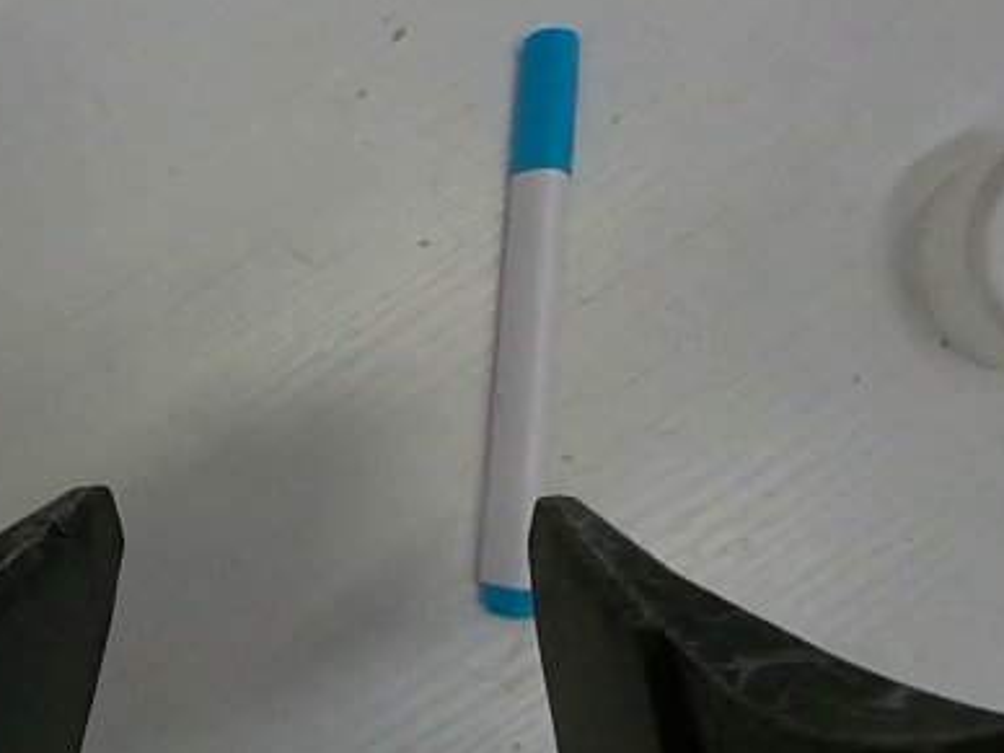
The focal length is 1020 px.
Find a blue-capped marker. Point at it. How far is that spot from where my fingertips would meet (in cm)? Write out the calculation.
Where the fingertips would meet: at (319, 517), depth ≈ 14.9 cm
Blue-capped marker: at (544, 97), depth ≈ 21.3 cm
Ahead = object depth - fingertip depth = 21.3 - 14.9 = 6.4 cm
Right of the fingertips ≈ 4.5 cm
Down from the fingertips ≈ -8.1 cm
Total distance = √(ahead² + right² + down²) = √(6.4² + 4.5² + (-8.1)²) = 11.3 cm
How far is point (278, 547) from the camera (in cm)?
21.2
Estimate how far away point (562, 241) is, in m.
0.216
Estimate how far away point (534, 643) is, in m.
0.216
